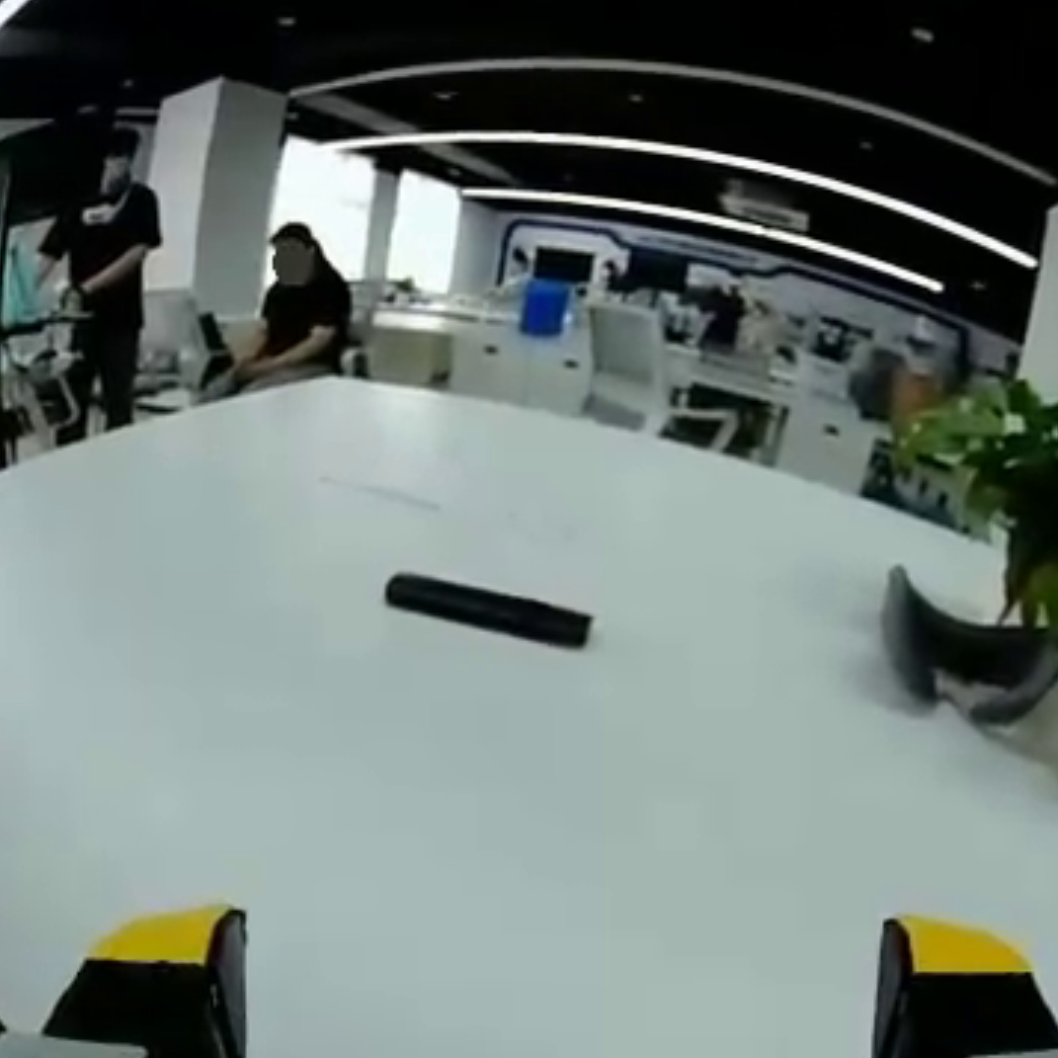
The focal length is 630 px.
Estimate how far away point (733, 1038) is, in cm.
19.8
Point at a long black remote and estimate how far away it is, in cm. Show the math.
Pixel: (514, 614)
Edge pixels: (386, 587), (588, 632)
Span in the image = √((588 - 386)² + (632 - 587)²) = 207 px
Real span ≈ 15.2 cm
Distance = focal length · real span / span in the image = 630 · 15.2 / 207 = 46.3 cm
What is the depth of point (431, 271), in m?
5.02
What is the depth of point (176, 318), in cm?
247.0
